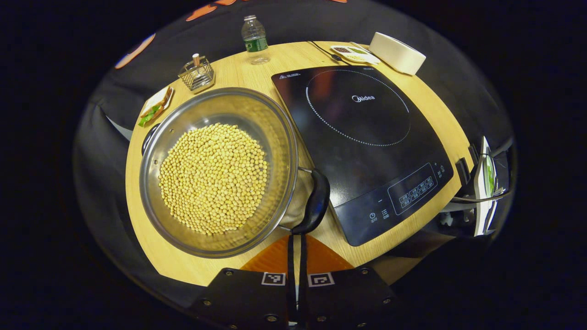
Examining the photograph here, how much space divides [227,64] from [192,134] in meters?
0.369

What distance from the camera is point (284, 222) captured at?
0.203m

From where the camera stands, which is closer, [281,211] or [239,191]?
[281,211]

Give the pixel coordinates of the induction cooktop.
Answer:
[362, 137]

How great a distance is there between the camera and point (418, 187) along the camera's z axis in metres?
0.156

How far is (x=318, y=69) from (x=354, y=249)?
372 millimetres

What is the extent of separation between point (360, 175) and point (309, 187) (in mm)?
80

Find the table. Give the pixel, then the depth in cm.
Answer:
[238, 74], 32.0 cm

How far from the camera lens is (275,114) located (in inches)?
6.86

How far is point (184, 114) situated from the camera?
188 millimetres

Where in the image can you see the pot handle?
(314, 202)

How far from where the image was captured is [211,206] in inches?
7.57

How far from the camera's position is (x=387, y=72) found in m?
0.309

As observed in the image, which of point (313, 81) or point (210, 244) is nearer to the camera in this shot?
point (210, 244)

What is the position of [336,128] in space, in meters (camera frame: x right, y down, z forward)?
(0.059, -0.059, 0.188)

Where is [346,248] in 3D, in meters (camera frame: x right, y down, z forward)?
(0.081, 0.142, 0.182)

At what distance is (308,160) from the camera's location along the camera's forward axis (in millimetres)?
217

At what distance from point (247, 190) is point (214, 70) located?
48.7cm

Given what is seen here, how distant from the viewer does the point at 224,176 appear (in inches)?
8.24
